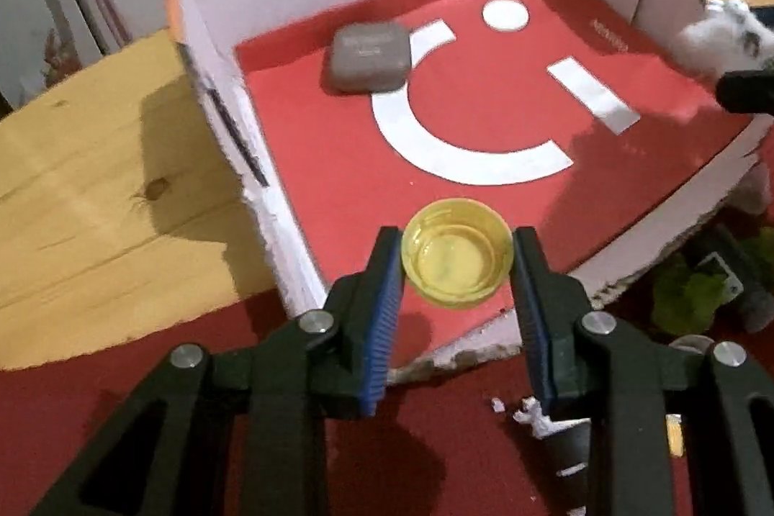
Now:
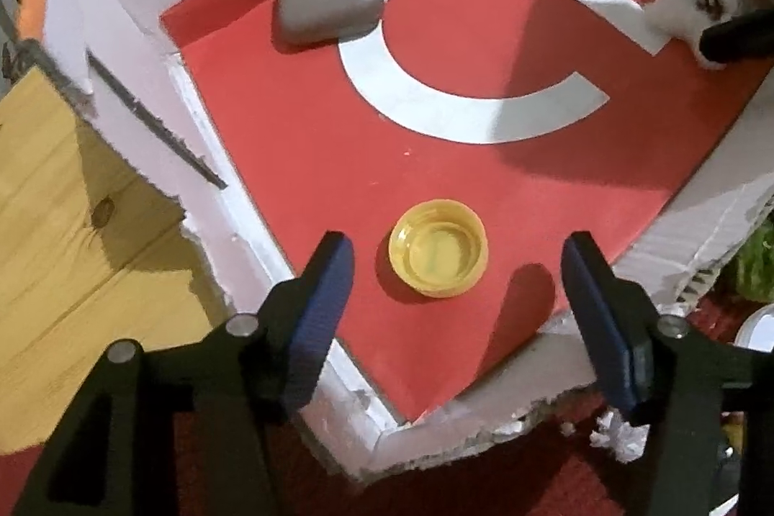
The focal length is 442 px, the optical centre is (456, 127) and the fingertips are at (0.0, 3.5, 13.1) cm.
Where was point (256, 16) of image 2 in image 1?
[309, 62]
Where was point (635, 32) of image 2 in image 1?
[605, 115]
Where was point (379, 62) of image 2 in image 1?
[401, 114]
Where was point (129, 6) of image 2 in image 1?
[213, 33]
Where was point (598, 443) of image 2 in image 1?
[521, 419]
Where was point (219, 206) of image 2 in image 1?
[264, 199]
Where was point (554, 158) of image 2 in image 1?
[522, 202]
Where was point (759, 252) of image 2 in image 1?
[673, 290]
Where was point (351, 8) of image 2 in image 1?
[386, 69]
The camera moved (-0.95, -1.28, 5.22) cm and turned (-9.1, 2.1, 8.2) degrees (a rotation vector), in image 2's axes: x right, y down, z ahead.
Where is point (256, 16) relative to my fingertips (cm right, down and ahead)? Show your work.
Same point in image 1: (309, 62)
Lens distortion: too large to triangulate
Estimated depth ≈ 19.3 cm
Right of the camera ≈ -9.6 cm
Down from the camera ≈ -5.4 cm
Offset = (right, down, depth) - fingertips = (-9.6, -5.4, 19.3) - (0.0, 3.5, 13.1) = (-9.6, -8.9, 6.2) cm
Is that point where the fingertips would close? no
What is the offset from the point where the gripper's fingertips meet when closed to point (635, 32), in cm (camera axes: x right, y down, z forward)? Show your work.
Same point in image 1: (605, 115)
Lens distortion: too large to triangulate
Estimated depth ≈ 18.2 cm
Right of the camera ≈ 8.0 cm
Down from the camera ≈ -4.3 cm
Offset = (right, down, depth) - fingertips = (8.0, -4.3, 18.2) - (0.0, 3.5, 13.1) = (8.0, -7.8, 5.1) cm
Is that point where the fingertips would close? no
